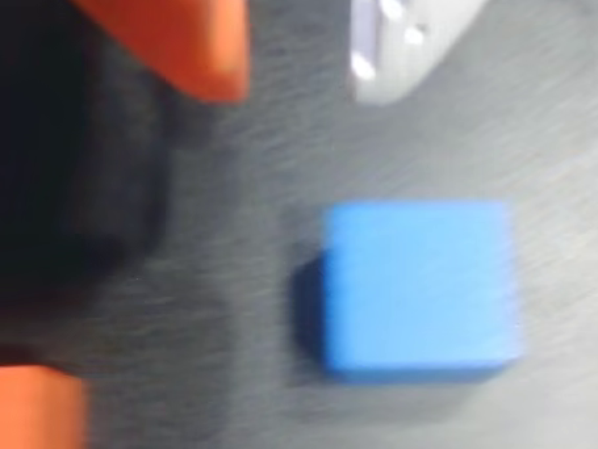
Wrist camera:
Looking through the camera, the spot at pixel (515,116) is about 19.4cm away.
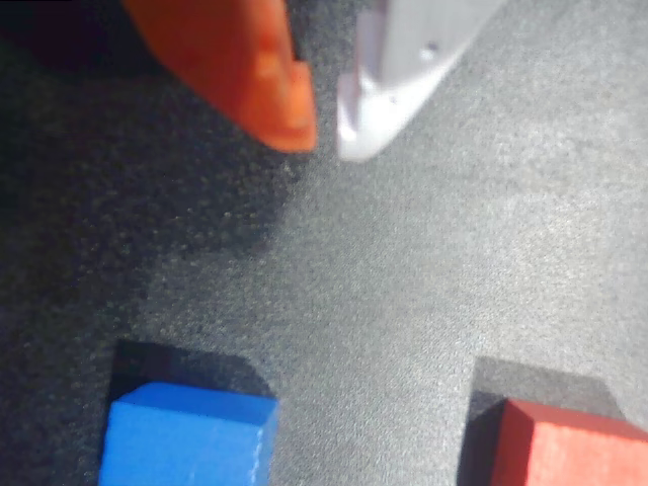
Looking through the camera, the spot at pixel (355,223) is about 16.4cm away.
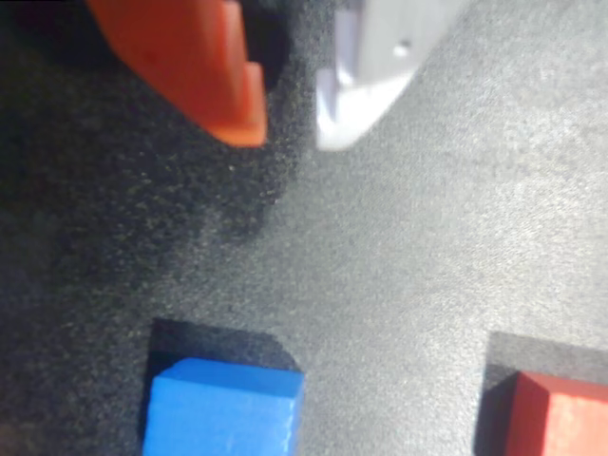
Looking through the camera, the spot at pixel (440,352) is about 15.8cm away.
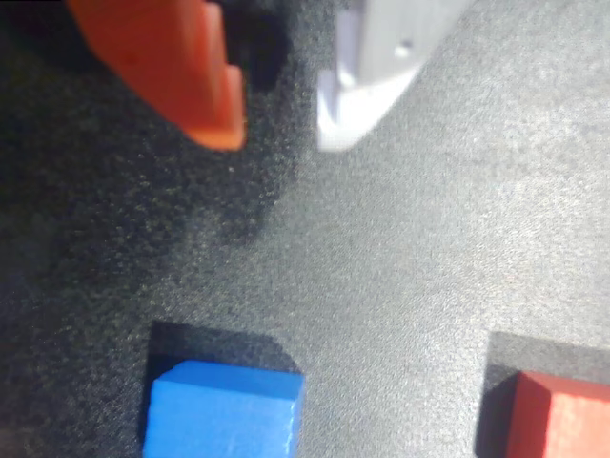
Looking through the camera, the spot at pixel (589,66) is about 16.4cm away.
